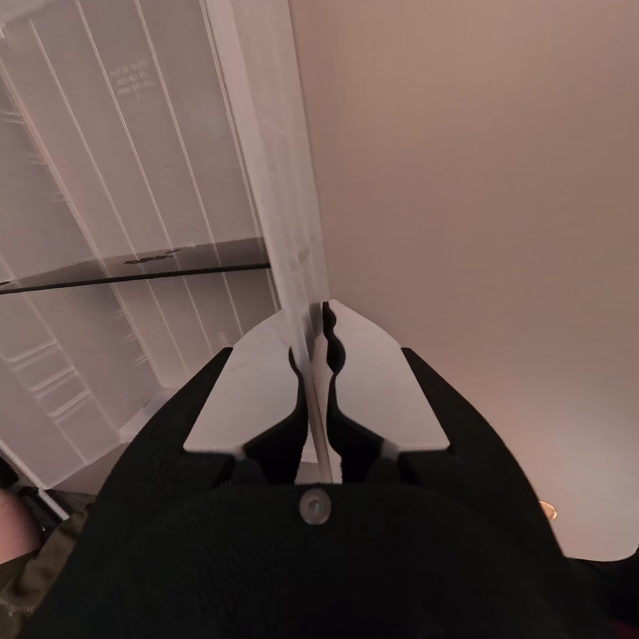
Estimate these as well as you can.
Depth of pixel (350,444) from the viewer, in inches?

2.8 inches.

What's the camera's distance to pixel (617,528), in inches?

8.6 inches.

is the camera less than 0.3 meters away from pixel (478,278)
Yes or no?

Yes.

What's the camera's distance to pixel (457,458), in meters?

0.062 meters.

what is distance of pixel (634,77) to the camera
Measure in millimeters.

110 millimeters.

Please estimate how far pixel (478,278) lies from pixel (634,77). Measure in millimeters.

95 millimeters.

